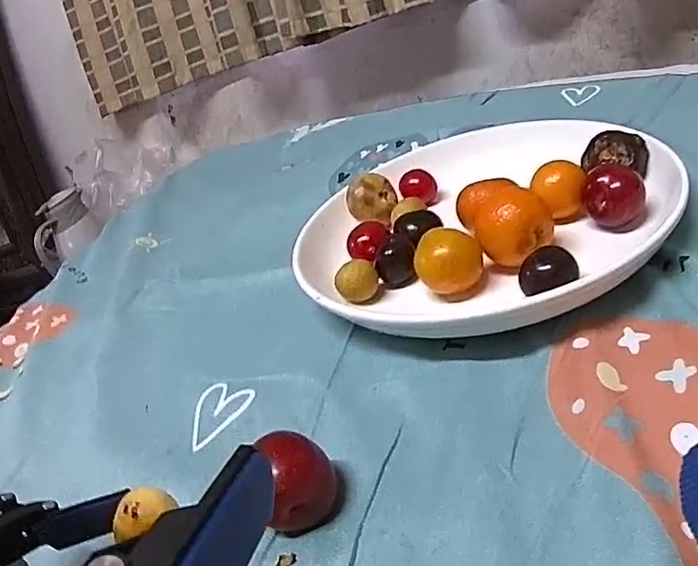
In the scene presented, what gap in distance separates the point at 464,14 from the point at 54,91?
1.198m

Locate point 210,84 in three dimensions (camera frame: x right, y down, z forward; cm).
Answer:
(-35.1, -47.1, 129.6)

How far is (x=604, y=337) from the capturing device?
0.252 meters

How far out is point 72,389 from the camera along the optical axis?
402 millimetres

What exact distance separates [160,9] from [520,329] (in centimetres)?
122.5

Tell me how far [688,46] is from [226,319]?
0.990 m

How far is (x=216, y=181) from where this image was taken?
70.1 cm

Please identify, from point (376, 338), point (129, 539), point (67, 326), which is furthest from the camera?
point (67, 326)

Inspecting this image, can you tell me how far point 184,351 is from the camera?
1.274ft

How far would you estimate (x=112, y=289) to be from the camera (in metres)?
0.525

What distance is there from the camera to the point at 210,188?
68.3cm

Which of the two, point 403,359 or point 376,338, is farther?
point 376,338

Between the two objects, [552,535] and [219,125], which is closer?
[552,535]

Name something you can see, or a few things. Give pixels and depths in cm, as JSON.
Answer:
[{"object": "white oval plate", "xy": [654, 239], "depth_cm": 24.7}, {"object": "plum", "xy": [300, 480], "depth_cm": 21.6}]

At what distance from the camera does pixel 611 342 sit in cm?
24.6

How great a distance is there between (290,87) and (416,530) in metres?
1.174

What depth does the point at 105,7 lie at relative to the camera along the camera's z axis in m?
1.215

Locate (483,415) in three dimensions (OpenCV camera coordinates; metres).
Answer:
(0.058, 0.059, 0.241)
